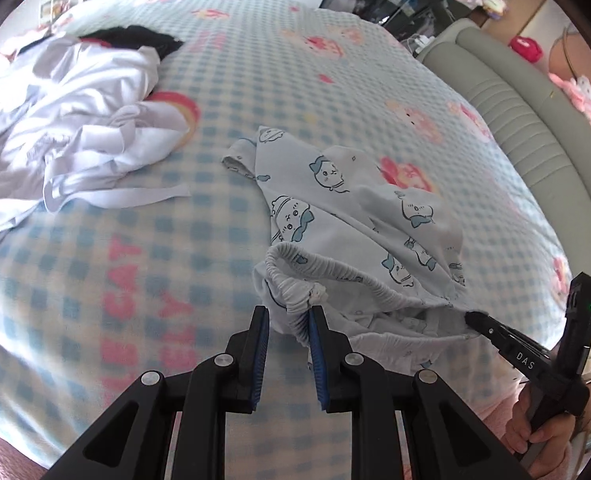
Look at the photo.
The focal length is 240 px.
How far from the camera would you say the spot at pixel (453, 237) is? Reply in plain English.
The spot at pixel (453, 237) is at a depth of 19 centimeters.
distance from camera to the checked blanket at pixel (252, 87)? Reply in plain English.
Looking through the camera, the checked blanket at pixel (252, 87) is about 31 centimeters away.
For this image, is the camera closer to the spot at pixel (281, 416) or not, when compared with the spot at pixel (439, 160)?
Yes
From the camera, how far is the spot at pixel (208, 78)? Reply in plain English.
The camera sees the spot at pixel (208, 78) at a depth of 29 centimeters.
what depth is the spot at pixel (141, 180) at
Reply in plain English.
The spot at pixel (141, 180) sits 18 centimeters from the camera.
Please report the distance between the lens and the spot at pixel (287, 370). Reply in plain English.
Relative to the camera, the spot at pixel (287, 370) sits at a depth of 16 centimeters.
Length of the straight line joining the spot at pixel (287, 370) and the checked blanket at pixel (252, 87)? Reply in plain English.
The Euclidean distance from the spot at pixel (287, 370) to the checked blanket at pixel (252, 87) measures 36 centimeters.
